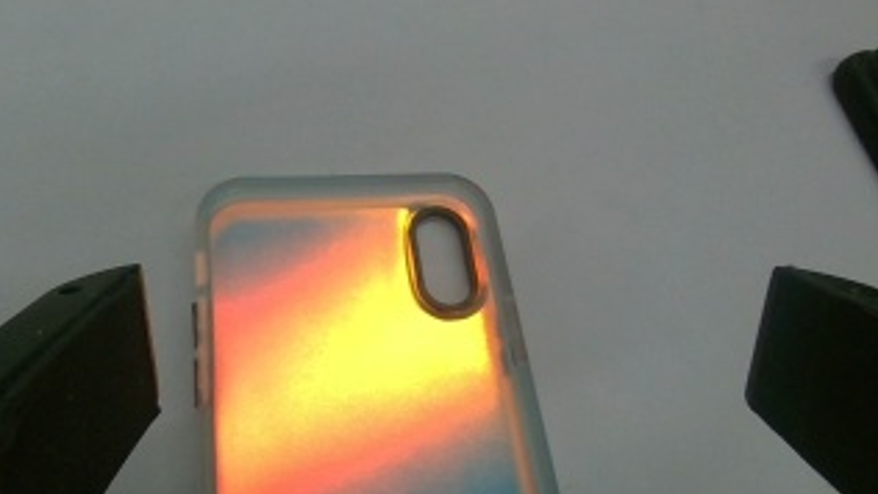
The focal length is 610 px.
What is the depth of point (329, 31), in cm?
18.8
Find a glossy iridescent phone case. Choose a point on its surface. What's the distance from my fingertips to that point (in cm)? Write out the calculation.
Where the fingertips would meet: pixel (440, 288), depth ≈ 11.2 cm
Glossy iridescent phone case: pixel (368, 414), depth ≈ 13.8 cm
Forward = object depth - fingertip depth = 13.8 - 11.2 = 2.6 cm
Right of the fingertips ≈ -1.4 cm
Down from the fingertips ≈ 2.9 cm
Distance = sqrt(forward^2 + right^2 + down^2) = sqrt(2.6^2 + (-1.4)^2 + 2.9^2) = 4.1 cm
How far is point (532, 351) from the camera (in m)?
0.153
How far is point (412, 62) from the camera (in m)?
0.189
